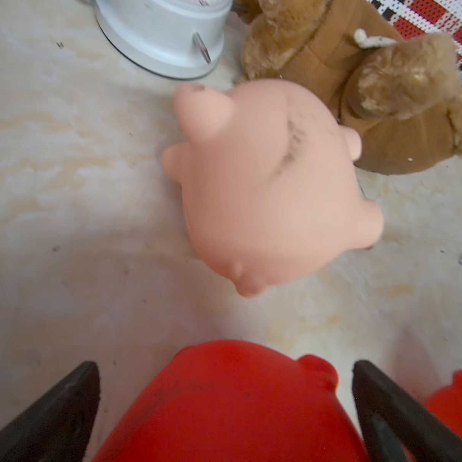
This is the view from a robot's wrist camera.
To be in line with the pale pink piggy bank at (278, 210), the fingertips should slide 2.5 centimetres right.
The forward distance from the fingertips along the gripper's pointing direction to the pale pink piggy bank is 4.7 centimetres.
